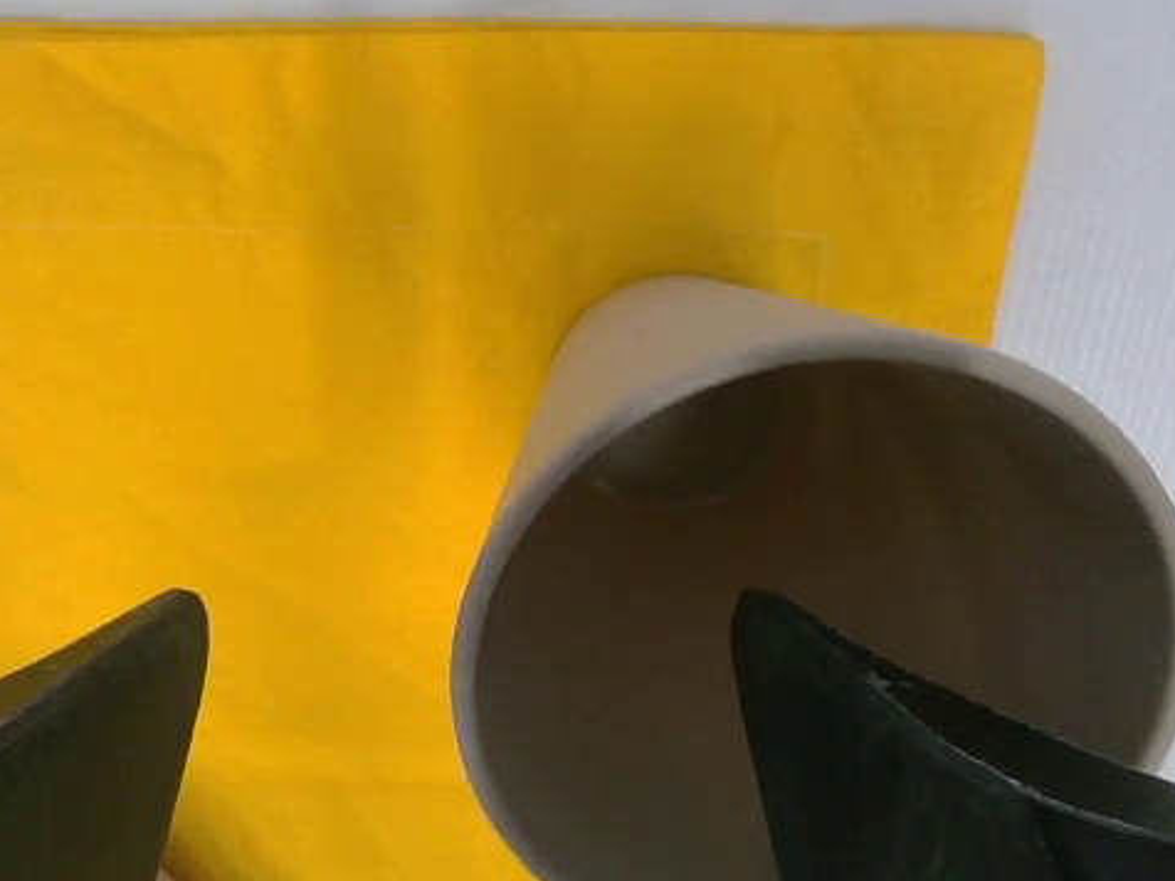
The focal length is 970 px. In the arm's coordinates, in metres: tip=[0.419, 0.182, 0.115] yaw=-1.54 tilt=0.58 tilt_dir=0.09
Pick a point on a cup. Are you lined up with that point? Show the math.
Cup: pixel (689, 615)
Going straight down, the gripper lands at: (466, 605)
Offset right in the picture ≈ 0.044 m
Offset up in the picture ≈ -0.023 m
Picture right, in the arm's axes = (cos(yaw), sin(yaw)) = (cos(-1.54), sin(-1.54)) = (0.031, -1.000)
Picture up, in the arm's axes = (-sin(yaw), cos(yaw)) = (1.000, 0.031)
Move = offset right * picture right + offset up * picture up = 0.044 * (0.031, -1.000) + (-0.023) * (1.000, 0.031) = (-0.022, -0.045) m
Goal = tip + move = (0.419, 0.182) + (-0.022, -0.045) = (0.397, 0.137) m
Length of the move = sqrt((-0.022)^2 + (-0.045)^2) = 0.050 m
Lined up (within 0.02 m)? 0.050 >= 0.02, so no
